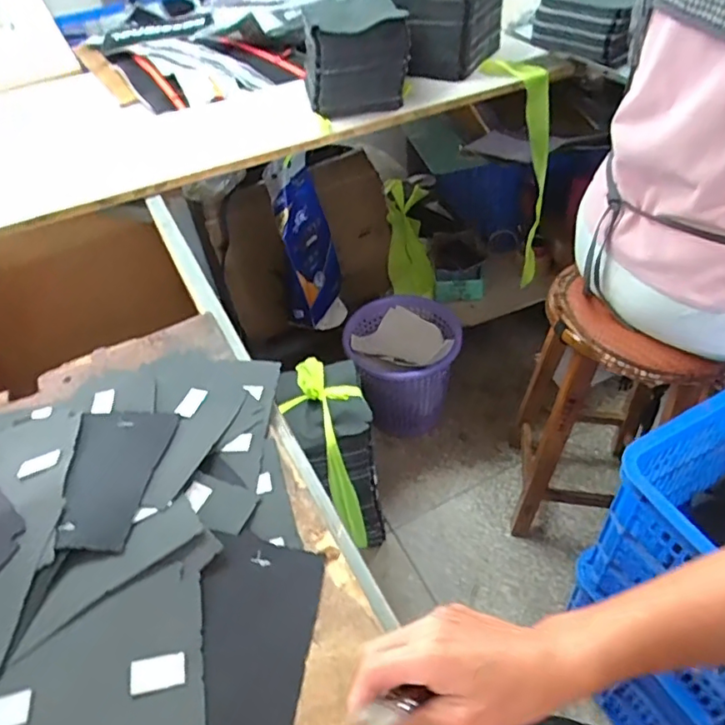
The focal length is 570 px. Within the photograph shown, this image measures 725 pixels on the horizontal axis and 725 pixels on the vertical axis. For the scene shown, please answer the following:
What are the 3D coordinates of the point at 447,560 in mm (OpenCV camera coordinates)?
(192, 449, 1284)

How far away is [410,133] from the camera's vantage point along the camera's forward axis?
5.755ft

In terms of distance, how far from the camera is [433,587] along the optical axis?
4.126ft

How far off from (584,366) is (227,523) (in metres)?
0.657

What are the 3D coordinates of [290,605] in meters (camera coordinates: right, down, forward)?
(-0.056, 0.190, 0.443)

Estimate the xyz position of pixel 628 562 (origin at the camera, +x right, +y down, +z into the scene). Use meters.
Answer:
(0.368, 0.276, 0.783)

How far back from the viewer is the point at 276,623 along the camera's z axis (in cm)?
43.4

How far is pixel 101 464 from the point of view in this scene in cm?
52.9

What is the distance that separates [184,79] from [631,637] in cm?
152.3

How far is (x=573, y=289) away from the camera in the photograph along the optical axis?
0.938 metres

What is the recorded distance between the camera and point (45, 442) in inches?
22.42

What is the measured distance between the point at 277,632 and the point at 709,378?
29.10 inches

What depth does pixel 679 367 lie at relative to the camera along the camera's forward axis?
83.5cm

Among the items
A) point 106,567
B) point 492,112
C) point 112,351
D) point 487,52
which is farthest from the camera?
point 492,112

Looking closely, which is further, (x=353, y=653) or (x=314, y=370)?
(x=314, y=370)

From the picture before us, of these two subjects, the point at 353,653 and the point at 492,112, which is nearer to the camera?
the point at 353,653

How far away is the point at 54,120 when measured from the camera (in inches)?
57.35

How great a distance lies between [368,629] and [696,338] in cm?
63.5

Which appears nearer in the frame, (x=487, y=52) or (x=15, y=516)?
(x=15, y=516)

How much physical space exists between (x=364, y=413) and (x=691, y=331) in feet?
1.763

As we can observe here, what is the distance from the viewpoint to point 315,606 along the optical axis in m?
0.447

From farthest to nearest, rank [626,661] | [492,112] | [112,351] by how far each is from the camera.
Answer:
[492,112], [112,351], [626,661]

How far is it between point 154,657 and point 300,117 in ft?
3.642
